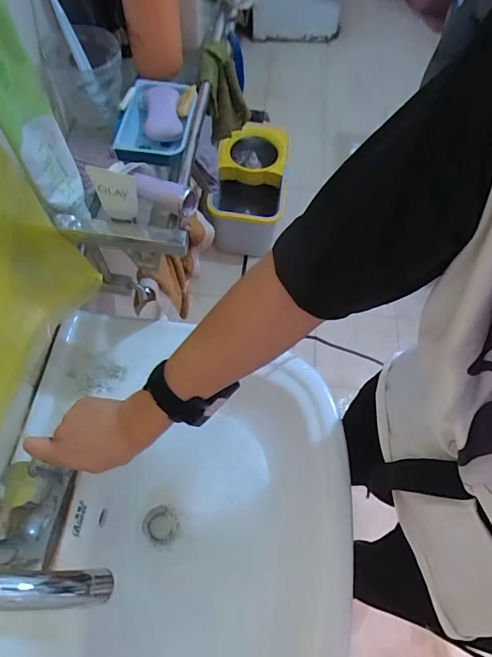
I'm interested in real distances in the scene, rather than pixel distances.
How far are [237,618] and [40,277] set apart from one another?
49.9 cm

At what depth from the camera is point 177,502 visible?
60.8cm

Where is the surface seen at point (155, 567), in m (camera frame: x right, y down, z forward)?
(-0.126, 0.331, 0.564)

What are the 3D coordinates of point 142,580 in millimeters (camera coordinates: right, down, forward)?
(-140, 341, 551)

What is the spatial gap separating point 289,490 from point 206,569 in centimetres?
16.0

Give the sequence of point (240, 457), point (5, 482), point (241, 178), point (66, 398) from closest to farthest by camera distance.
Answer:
point (5, 482)
point (66, 398)
point (240, 457)
point (241, 178)

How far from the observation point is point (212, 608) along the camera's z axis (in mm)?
546

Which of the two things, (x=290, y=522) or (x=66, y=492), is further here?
(x=290, y=522)

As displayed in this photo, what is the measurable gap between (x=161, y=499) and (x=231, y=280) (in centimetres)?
111.5

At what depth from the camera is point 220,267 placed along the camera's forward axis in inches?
61.93

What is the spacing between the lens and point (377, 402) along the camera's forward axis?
51.5 cm

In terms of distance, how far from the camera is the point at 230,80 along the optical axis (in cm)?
59.1

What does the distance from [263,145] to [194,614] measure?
1.55 metres

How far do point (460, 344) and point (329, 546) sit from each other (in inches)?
17.77

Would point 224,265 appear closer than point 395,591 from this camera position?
No

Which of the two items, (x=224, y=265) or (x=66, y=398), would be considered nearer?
(x=66, y=398)

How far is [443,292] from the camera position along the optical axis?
0.29 meters

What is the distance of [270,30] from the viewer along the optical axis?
7.311 feet

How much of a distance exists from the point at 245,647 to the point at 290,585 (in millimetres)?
92

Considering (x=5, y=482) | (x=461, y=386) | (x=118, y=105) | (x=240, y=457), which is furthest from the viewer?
(x=240, y=457)

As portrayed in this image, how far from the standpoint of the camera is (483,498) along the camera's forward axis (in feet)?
1.03

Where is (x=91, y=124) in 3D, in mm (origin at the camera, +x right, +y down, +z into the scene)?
(-191, -252, 503)

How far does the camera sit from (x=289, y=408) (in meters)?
0.63
